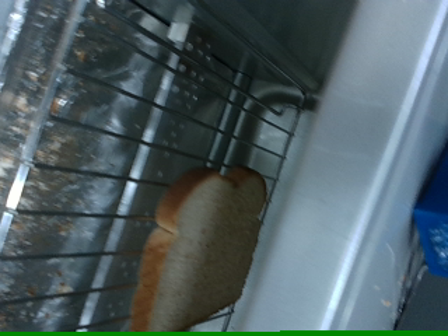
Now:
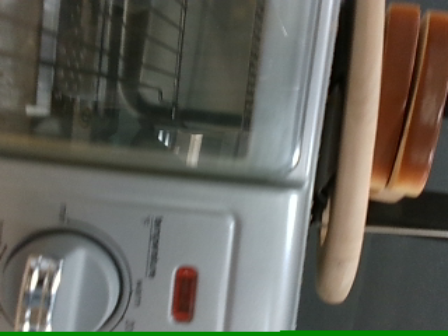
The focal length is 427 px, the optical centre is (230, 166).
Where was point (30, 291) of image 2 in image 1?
out of view
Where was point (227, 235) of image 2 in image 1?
out of view
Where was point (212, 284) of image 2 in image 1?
out of view
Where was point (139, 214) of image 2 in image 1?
out of view
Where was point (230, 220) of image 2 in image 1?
out of view
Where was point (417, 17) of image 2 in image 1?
out of view
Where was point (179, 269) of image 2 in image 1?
out of view
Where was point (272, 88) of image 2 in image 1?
out of view
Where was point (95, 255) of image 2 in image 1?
out of view
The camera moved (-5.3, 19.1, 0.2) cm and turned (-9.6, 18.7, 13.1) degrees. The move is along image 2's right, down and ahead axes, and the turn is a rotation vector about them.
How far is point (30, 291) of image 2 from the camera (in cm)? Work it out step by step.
Match in image 1: out of view, so can't triangulate
Depth by eye ~ 11.6 cm
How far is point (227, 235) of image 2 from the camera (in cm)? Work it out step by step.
Match in image 1: out of view, so can't triangulate
Depth by eye ~ 13.7 cm
